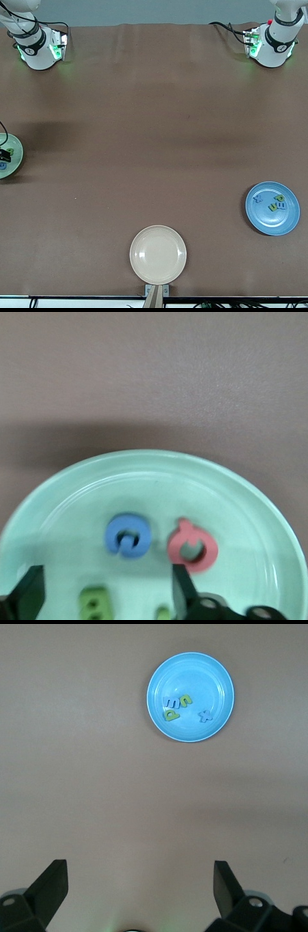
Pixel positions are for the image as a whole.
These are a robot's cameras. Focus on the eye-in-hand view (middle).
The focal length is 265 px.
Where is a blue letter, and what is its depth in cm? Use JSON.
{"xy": [125, 535], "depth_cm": 18.0}
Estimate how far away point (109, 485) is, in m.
0.173
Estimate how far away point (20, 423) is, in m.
0.174
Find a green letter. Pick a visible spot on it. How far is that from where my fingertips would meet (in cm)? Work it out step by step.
Where the fingertips would meet: at (107, 573), depth ≈ 16.4 cm
Green letter: at (95, 606), depth ≈ 18.9 cm
Forward = object depth - fingertip depth = 18.9 - 16.4 = 2.5 cm
Right of the fingertips ≈ -1.1 cm
Down from the fingertips ≈ 3.3 cm
Total distance = √(forward² + right² + down²) = √(2.5² + (-1.1)² + 3.3²) = 4.3 cm
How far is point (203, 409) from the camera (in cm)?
16.2
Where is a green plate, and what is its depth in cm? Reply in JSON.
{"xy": [150, 483], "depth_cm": 17.0}
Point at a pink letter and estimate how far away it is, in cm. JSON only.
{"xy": [194, 545], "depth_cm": 17.7}
